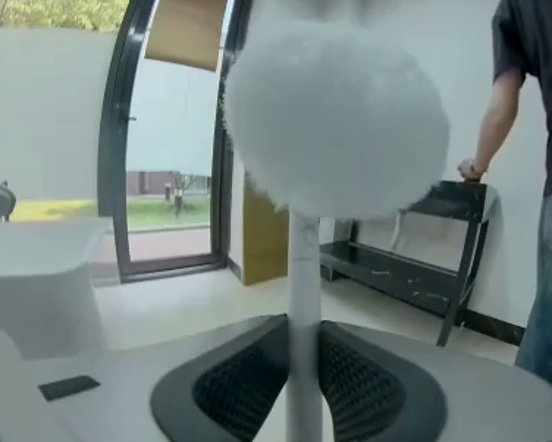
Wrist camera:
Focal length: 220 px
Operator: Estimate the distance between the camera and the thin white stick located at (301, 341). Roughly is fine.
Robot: 0.1 m.
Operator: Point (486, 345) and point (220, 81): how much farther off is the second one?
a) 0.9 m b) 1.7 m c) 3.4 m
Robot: a
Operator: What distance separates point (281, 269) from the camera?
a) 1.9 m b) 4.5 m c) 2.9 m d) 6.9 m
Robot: a
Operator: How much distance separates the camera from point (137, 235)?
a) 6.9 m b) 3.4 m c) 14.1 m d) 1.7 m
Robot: d
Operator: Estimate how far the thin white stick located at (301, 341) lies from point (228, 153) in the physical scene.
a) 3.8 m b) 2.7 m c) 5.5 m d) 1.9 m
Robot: d
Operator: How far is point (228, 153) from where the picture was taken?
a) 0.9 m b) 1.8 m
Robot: b
